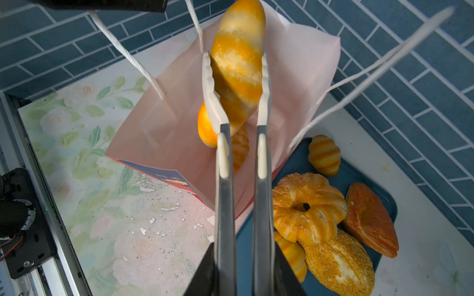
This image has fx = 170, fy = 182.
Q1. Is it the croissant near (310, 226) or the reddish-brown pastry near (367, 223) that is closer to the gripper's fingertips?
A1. The croissant

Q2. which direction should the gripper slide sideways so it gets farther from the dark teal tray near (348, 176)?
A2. Left

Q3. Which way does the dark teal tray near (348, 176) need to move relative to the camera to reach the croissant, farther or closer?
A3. Closer

